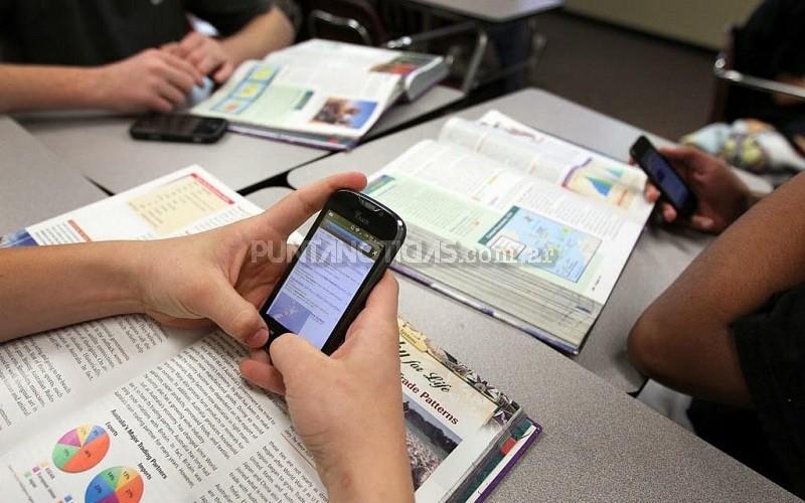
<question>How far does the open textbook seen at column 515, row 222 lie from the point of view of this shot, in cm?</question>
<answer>56.4 centimetres</answer>
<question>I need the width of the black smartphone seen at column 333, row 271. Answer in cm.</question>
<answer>5.5 centimetres</answer>
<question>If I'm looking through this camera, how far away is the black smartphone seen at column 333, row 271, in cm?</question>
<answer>42.8 centimetres</answer>
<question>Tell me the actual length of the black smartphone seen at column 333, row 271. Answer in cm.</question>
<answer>12.1 centimetres</answer>
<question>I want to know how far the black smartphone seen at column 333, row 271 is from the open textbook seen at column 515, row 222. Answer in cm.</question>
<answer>20.3 centimetres</answer>
